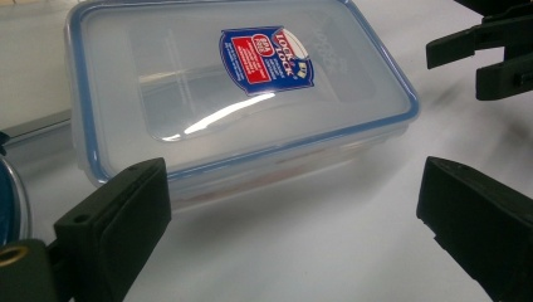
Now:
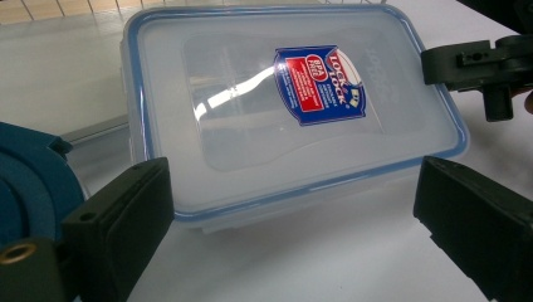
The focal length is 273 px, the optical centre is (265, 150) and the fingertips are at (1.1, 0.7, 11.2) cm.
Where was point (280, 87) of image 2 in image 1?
[226, 63]
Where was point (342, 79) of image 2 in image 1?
[289, 54]
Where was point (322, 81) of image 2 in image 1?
[269, 56]
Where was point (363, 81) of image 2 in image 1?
[311, 55]
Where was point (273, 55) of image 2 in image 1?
[219, 36]
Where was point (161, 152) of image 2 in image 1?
[105, 139]
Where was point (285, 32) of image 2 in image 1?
[231, 16]
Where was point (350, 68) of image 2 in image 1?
[296, 44]
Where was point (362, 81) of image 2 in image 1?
[309, 55]
